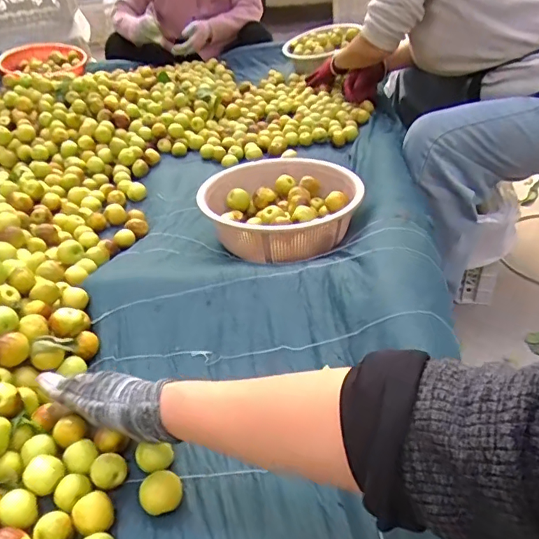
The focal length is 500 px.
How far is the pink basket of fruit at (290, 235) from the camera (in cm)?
78.5
